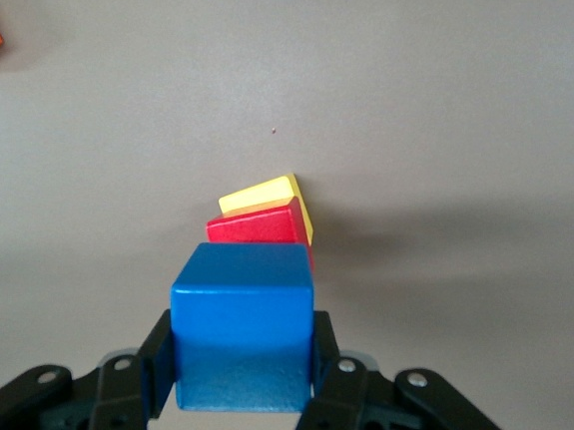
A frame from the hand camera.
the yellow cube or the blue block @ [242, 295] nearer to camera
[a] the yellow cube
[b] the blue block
b
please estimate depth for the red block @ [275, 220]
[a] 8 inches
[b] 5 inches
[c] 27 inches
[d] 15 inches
a
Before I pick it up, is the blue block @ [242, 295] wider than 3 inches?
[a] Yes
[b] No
b
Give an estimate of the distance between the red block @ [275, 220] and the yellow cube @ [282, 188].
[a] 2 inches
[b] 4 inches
a
